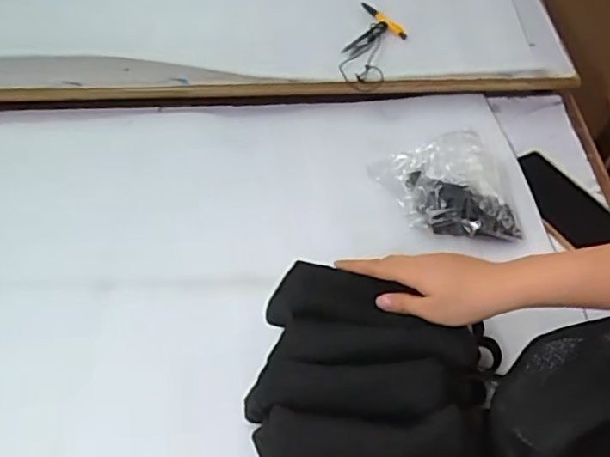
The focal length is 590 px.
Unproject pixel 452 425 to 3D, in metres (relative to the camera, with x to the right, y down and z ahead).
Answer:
(0.115, 0.154, 0.457)

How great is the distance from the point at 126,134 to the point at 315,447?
54.3cm

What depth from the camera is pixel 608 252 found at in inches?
17.76

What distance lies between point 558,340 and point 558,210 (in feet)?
0.713

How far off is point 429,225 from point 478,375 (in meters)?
0.188

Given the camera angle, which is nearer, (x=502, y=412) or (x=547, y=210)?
(x=502, y=412)

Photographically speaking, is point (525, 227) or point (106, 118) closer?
point (525, 227)

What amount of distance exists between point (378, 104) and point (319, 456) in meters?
0.541

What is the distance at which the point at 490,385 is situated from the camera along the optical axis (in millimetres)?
552

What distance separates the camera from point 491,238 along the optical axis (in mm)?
666

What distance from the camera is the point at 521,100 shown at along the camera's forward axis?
2.799 feet

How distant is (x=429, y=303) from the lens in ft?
1.663

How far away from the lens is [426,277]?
51.3cm

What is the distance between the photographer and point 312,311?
1.730 feet

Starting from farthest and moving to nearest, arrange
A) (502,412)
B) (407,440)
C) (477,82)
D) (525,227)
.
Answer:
(477,82)
(525,227)
(502,412)
(407,440)

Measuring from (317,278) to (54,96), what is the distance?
1.749 feet

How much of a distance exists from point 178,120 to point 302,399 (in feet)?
1.596

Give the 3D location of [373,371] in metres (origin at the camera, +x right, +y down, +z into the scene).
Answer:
(0.057, 0.119, 0.486)

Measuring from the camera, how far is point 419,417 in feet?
1.519

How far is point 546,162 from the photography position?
765mm

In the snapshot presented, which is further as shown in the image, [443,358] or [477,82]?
[477,82]

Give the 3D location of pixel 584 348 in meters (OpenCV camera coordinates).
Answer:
(0.250, 0.107, 0.525)

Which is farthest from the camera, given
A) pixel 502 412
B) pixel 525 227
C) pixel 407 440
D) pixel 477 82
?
pixel 477 82
